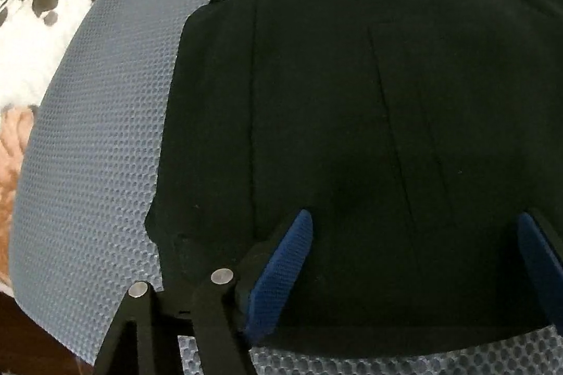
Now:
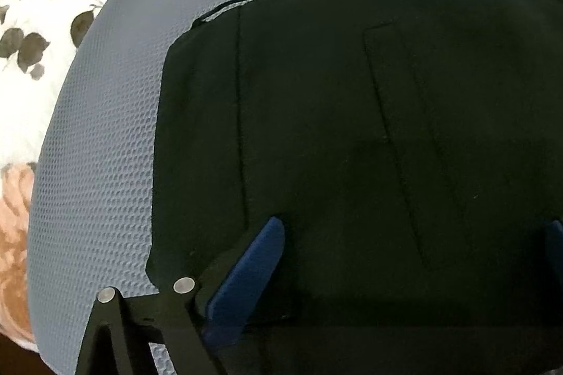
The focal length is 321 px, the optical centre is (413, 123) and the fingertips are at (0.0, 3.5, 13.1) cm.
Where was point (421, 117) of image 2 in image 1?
[415, 102]
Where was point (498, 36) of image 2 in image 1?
[492, 41]
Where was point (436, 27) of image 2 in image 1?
[438, 27]
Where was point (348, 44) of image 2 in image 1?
[358, 32]
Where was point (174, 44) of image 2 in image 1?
[192, 15]
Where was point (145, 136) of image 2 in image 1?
[155, 92]
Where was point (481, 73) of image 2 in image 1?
[473, 71]
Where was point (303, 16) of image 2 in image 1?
[320, 2]
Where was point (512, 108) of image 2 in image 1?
[496, 105]
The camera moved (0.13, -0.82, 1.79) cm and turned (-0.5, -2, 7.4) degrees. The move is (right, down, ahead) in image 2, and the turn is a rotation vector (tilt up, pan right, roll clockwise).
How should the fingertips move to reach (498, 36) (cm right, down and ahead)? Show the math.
Same point in image 1: (492, 41)
Lens distortion: small
Corrected for the turn = (492, 41) rotated by (0.5, 2, -7.4) degrees = (493, 27)
Parallax in y = 27 - 36 = -9 px, too small to triangulate
Depth by eye ≈ 15.6 cm
Right of the camera ≈ 4.4 cm
Down from the camera ≈ -4.5 cm
From the fingertips = (right, down, depth) - fingertips = (4.4, -4.5, 15.6) - (0.0, 3.5, 13.1) = (4.4, -8.0, 2.5) cm
Between the fingers? no
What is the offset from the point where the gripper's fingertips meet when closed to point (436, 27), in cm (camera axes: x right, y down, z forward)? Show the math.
Same point in image 1: (438, 27)
Lens distortion: small
Corrected for the turn = (438, 27) rotated by (0.5, 2, -7.4) degrees = (437, 21)
Parallax in y = 21 - 27 = -6 px, too small to triangulate
Depth by eye ≈ 15.9 cm
Right of the camera ≈ 1.2 cm
Down from the camera ≈ -4.9 cm
From the fingertips = (right, down, depth) - fingertips = (1.2, -4.9, 15.9) - (0.0, 3.5, 13.1) = (1.2, -8.4, 2.8) cm
Between the fingers? no
